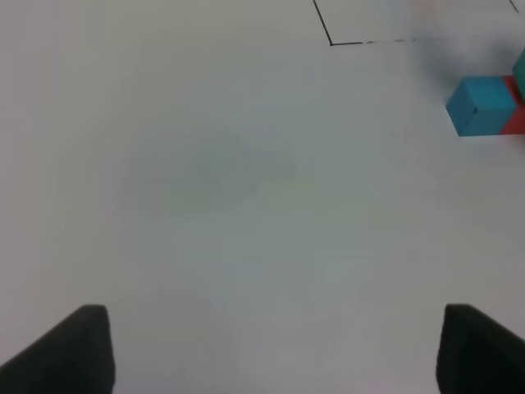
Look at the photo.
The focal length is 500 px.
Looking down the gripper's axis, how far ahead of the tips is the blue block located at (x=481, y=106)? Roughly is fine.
12 inches

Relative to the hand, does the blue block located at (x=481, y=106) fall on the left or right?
Right

